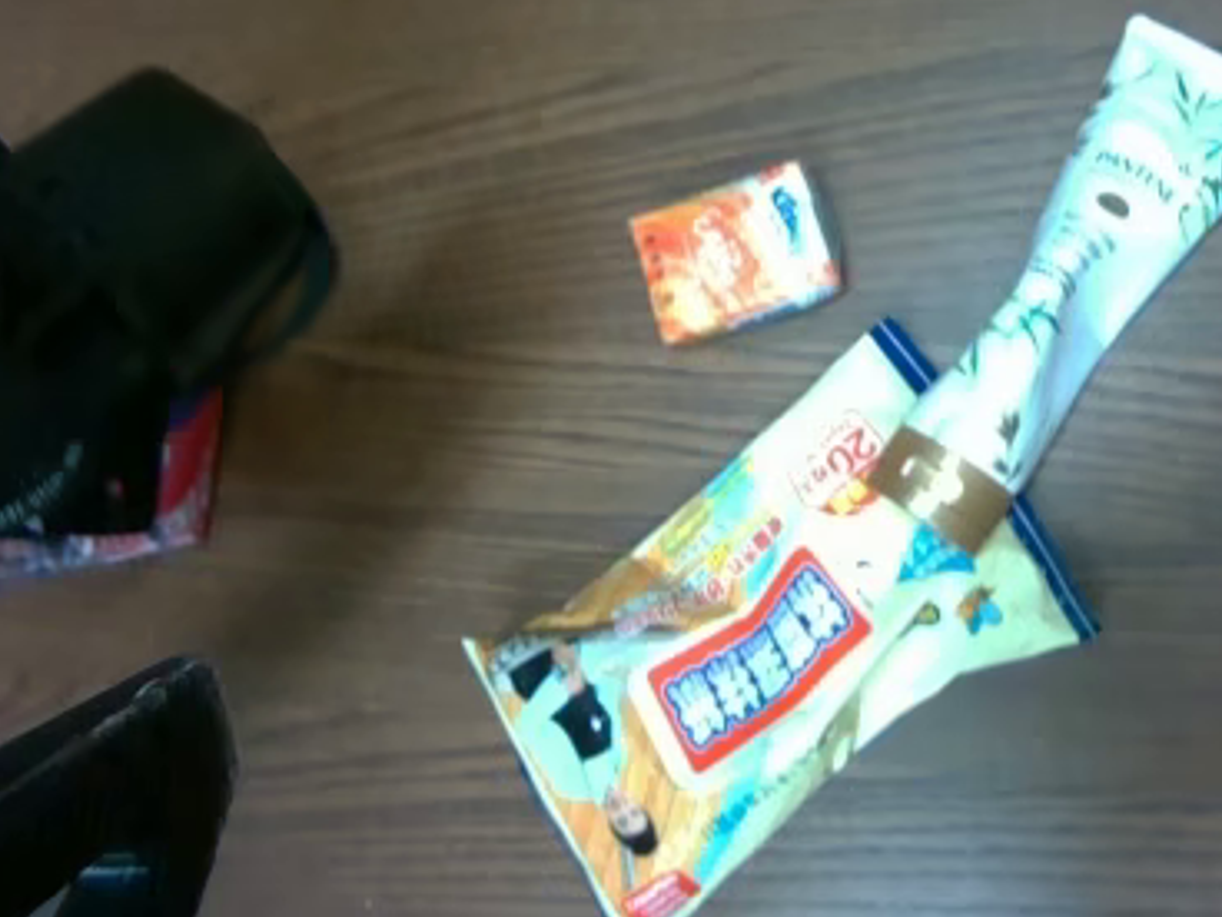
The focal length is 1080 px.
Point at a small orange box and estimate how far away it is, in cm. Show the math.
Pixel: (735, 254)
Edge pixels: (646, 285), (822, 226)
Span in the image = √((822 − 646)² + (285 − 226)²) = 186 px
True span ≈ 7.3 cm
Distance = focal length × true span / span in the image = 1080 × 7.3 / 186 = 42.4 cm
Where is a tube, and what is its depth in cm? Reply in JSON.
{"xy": [1104, 227], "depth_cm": 37.2}
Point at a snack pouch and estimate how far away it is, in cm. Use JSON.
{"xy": [772, 642], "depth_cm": 39.6}
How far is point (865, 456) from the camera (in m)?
0.405
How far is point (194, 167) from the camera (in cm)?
27.2
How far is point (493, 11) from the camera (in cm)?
49.2
